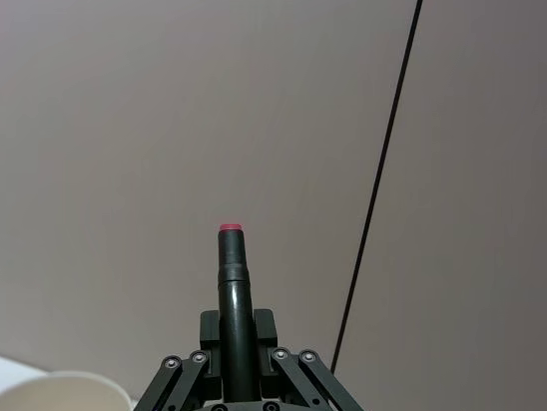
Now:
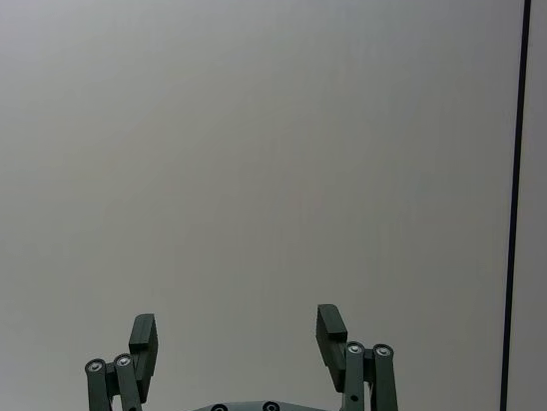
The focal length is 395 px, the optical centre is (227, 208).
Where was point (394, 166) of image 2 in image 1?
[292, 103]
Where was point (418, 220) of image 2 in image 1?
[304, 155]
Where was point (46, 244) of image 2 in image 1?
out of view
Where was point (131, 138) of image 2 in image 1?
[44, 39]
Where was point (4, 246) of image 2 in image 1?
out of view
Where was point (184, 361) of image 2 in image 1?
[85, 264]
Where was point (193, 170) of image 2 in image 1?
[107, 82]
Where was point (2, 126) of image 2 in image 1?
out of view
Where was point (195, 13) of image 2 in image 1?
out of view
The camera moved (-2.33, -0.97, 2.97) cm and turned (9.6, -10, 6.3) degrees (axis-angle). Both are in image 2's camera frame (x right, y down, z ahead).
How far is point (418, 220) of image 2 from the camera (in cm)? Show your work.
Match in image 1: (304, 155)
Lens distortion: small
With the camera's turn undone = (304, 155) rotated by (-9.6, 10, -6.3) degrees = (375, 208)
Disparity in x = 375 - 418 = -43 px
Pixels from centre = 375 - 227 = 148 px
Depth = (focal length * move right - pixels from centre * move ahead) / disparity = (395 * (-2.33) - 148 * 2.97) / (-43) = (-920.35 - 439.56) / (-43) = -1359.91 / (-43) = 31.6 cm
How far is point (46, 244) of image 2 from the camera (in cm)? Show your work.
Match in image 1: out of view, so can't triangulate
Estimated depth: about 45.6 cm
